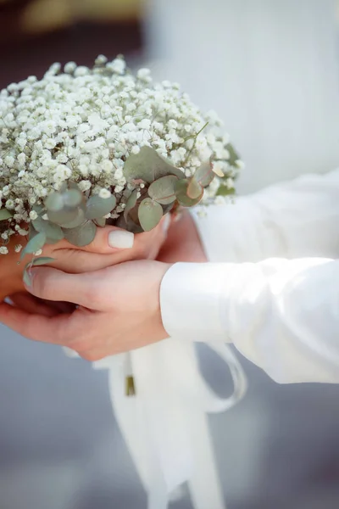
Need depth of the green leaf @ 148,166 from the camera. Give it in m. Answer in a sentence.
The green leaf @ 148,166 sits 0.735 meters from the camera.

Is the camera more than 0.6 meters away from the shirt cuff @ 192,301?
Yes.

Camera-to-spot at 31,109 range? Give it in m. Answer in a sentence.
Measured from the camera, the spot at 31,109 is 0.795 meters away.

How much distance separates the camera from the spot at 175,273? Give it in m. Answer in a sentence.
The distance from the camera to the spot at 175,273 is 0.794 meters.

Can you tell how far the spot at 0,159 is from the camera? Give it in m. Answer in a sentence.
From the look of it, the spot at 0,159 is 0.762 meters from the camera.

